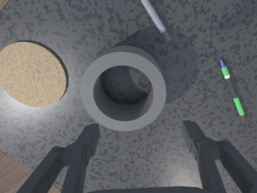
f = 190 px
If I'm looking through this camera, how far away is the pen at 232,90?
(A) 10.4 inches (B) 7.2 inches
A
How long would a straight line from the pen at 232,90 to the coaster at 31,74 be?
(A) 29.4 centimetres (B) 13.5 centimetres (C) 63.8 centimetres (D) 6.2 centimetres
A
